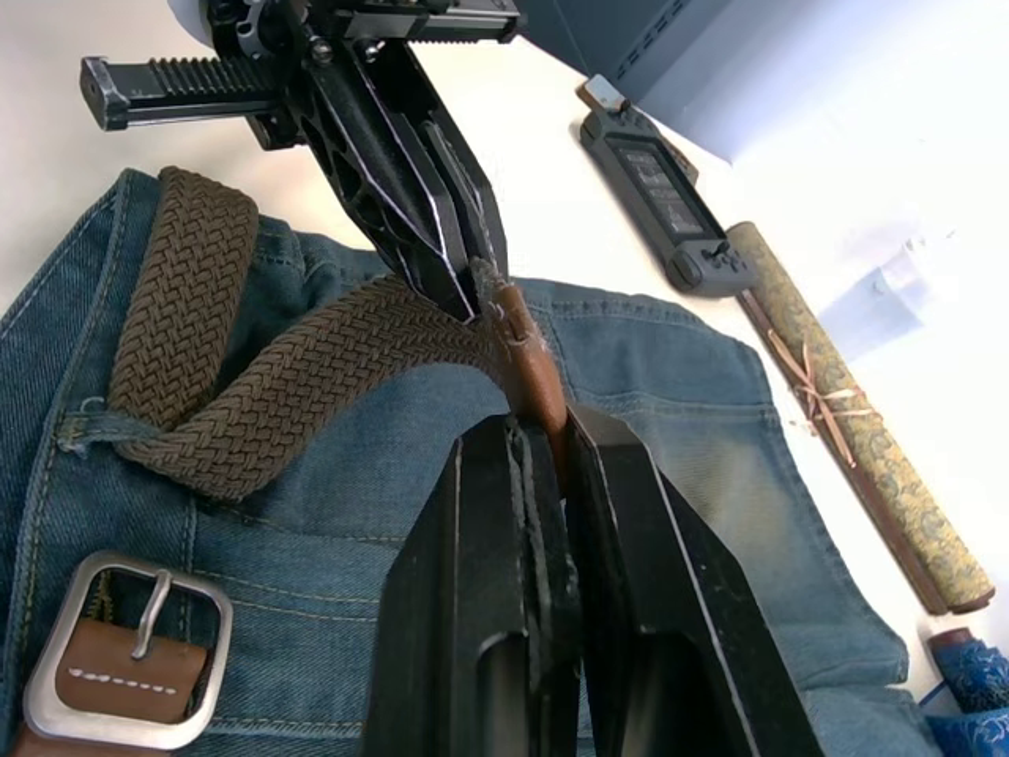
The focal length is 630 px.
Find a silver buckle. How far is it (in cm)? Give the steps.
Pixel: (51, 718)
Edge pixels: (50, 635), (219, 687)
Apparent size = √((219 - 50)² + (687 - 635)²) = 177 px
Real size ≈ 3.9 cm
Depth = focal length · real size / apparent size = 630 · 3.9 / 177 = 13.9 cm
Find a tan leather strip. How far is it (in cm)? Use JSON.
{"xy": [100, 678], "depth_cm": 13.7}
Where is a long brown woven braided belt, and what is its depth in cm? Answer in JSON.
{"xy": [223, 445], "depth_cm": 17.6}
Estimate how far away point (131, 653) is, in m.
0.144
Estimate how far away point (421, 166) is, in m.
0.156
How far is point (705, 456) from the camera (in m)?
0.393
